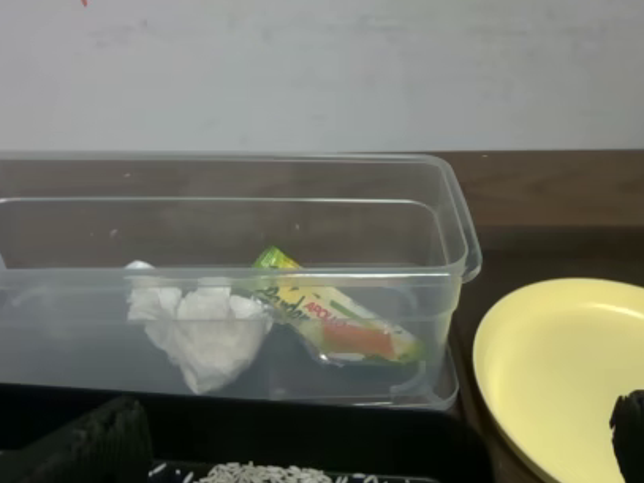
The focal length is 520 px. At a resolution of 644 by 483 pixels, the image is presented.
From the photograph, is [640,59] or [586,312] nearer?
[586,312]

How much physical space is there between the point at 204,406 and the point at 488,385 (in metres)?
0.157

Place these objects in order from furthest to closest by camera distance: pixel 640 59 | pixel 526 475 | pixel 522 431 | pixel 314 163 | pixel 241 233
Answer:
pixel 640 59 > pixel 241 233 > pixel 314 163 > pixel 522 431 > pixel 526 475

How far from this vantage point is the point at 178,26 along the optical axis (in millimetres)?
540

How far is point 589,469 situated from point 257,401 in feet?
0.570

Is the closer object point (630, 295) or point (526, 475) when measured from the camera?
point (526, 475)

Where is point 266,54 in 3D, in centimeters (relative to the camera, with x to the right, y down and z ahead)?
(-5.7, -19.8, 55.3)

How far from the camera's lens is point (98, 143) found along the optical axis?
601 millimetres

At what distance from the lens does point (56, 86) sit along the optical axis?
57.1 centimetres

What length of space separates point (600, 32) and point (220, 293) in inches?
20.63

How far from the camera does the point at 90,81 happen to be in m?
0.567

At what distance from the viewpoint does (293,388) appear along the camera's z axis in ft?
0.943

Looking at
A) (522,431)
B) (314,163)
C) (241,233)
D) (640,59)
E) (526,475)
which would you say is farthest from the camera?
(640,59)

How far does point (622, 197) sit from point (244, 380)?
43.3 cm

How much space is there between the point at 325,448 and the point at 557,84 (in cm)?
50.0

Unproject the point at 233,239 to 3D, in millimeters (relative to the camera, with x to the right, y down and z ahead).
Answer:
(-63, -1, 385)

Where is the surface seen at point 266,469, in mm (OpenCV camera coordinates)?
(-27, 115, 265)

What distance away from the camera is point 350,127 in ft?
1.942

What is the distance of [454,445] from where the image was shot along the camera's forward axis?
0.787 feet

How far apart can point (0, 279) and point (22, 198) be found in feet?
0.446

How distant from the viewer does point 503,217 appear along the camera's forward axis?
1.556 feet

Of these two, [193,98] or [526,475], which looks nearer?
[526,475]

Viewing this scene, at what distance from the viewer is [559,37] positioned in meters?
0.539
